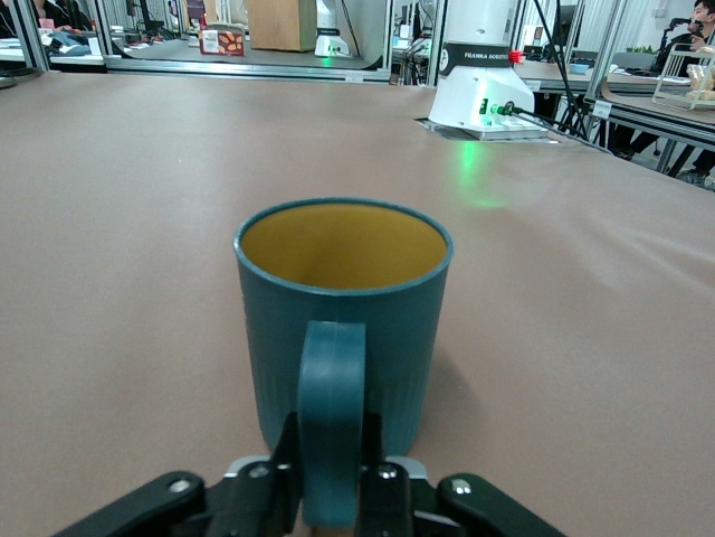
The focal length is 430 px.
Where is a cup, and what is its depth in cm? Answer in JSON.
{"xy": [343, 274], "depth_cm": 20.7}
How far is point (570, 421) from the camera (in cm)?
20.8
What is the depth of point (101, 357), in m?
0.23
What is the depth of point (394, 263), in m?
0.20
